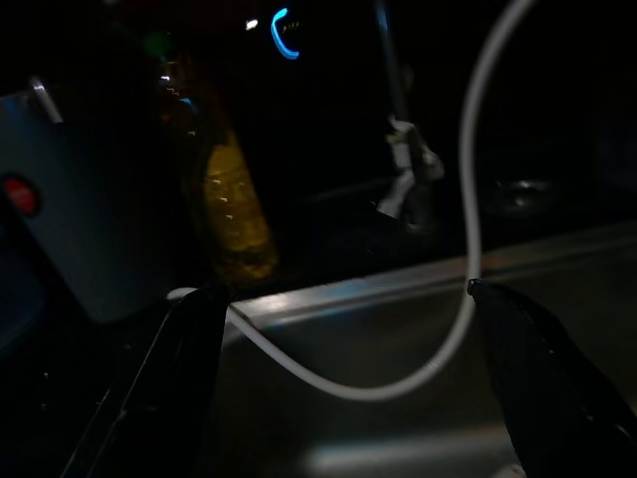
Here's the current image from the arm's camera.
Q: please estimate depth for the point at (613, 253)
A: The camera is 36.5 cm from the point at (613, 253).
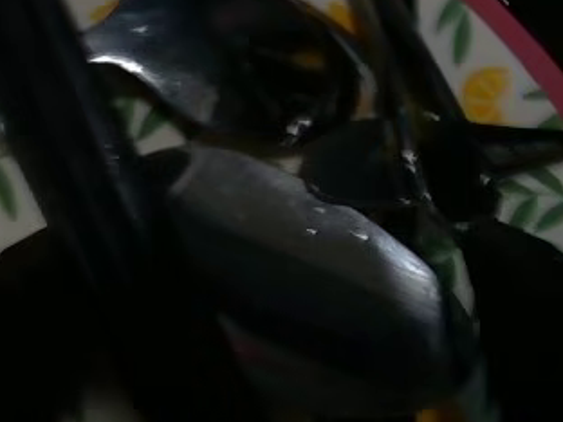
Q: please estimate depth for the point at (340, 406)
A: The camera is 10.2 cm from the point at (340, 406).
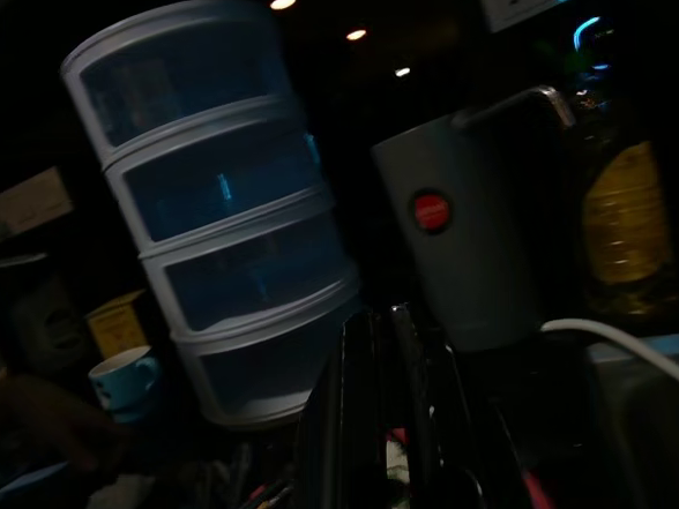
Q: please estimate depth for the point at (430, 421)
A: The camera is 6.9 cm from the point at (430, 421).
